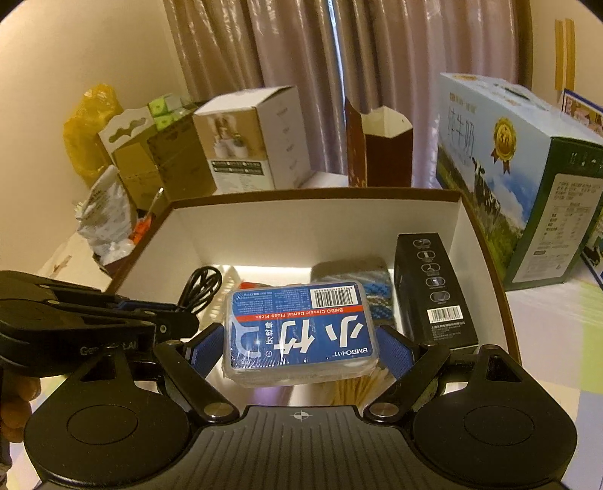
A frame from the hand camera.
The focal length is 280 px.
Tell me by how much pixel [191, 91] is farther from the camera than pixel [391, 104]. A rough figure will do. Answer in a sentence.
How much farther pixel [191, 91] is than pixel [391, 104] from the camera: 277 mm.
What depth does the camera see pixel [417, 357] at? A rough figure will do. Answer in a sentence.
The depth at pixel [417, 357] is 93 mm.
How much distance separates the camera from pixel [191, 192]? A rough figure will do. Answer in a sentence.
Looking through the camera, pixel [191, 192] is about 1049 mm away.
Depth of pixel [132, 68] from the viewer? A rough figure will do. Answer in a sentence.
The estimated depth of pixel [132, 68] from the camera is 1009 mm.
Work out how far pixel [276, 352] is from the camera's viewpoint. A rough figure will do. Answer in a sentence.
The depth at pixel [276, 352] is 125 mm.
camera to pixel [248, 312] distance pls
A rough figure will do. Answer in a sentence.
The z-distance from the camera to pixel [248, 312] is 138 mm.
